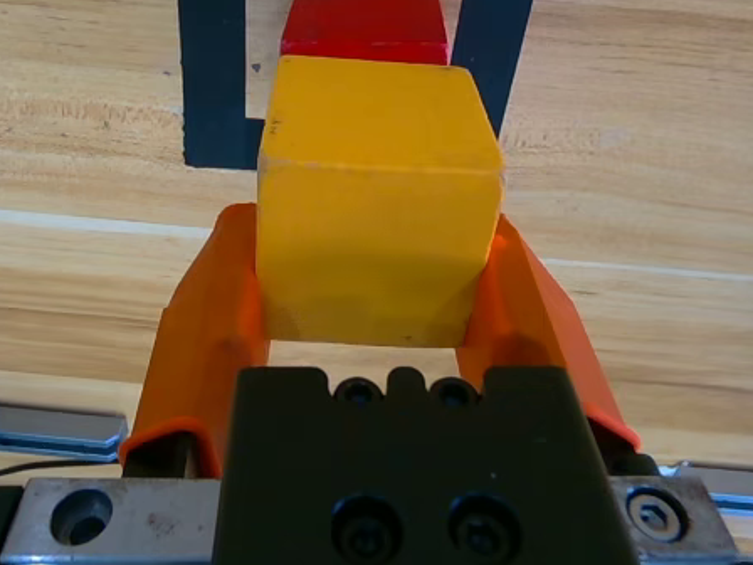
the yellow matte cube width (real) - 42 millimetres
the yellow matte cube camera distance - 110 millimetres
